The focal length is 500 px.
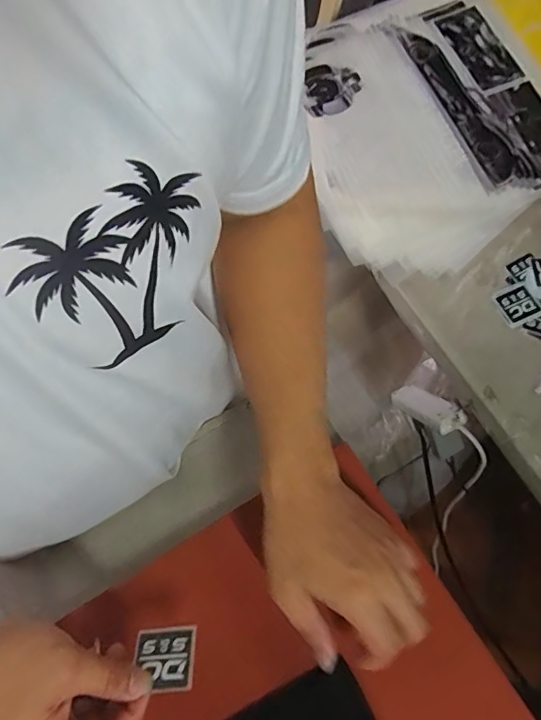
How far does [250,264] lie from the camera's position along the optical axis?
356 mm

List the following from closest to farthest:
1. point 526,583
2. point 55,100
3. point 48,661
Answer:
1. point 55,100
2. point 48,661
3. point 526,583

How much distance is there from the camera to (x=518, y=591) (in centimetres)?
132.4

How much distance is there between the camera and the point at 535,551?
51.48 inches

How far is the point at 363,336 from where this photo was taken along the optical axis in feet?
3.346

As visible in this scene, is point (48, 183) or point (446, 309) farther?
point (446, 309)

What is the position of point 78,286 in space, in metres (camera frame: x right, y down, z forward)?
(-0.074, -0.028, 0.192)

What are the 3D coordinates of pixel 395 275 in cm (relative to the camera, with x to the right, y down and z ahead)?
(15.7, -10.6, 62.7)

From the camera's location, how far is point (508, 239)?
641 mm

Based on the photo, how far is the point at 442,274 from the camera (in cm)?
62.4

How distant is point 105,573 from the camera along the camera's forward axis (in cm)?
41.6

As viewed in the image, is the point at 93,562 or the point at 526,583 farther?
the point at 526,583

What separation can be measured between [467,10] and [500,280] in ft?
1.459

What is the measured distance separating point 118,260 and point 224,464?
0.273 m

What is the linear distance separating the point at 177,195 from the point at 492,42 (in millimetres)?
754

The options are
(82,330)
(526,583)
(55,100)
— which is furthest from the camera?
(526,583)

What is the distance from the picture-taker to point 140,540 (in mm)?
428

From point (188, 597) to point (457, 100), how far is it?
28.14 inches

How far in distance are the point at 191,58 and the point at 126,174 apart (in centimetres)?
4.8

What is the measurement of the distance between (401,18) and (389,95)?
0.492 feet

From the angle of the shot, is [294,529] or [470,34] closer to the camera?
[294,529]

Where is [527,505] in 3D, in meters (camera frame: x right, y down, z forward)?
(0.668, 0.380, 1.292)

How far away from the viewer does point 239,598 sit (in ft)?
1.273
